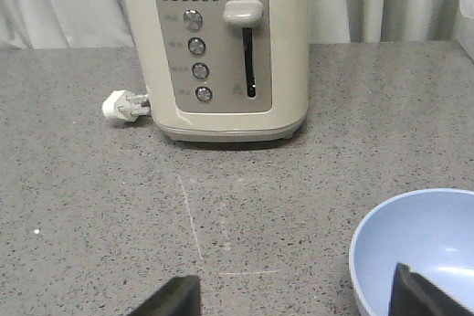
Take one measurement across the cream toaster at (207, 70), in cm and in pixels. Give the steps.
Physical span ≈ 13.9 cm
Opposite edges: (142, 70), (307, 70)
Apparent span = 307 − 142 = 165 px
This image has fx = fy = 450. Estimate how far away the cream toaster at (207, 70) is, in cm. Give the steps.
Depth = focal length × physical span / apparent span = 450 × 13.9 / 165 = 37.9 cm
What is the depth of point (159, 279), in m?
0.31
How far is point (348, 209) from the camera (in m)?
0.36
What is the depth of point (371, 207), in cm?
36.6
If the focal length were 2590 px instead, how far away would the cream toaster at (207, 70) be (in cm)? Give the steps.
Depth = focal length × physical span / apparent span = 2590 × 13.9 / 165 = 218.2 cm
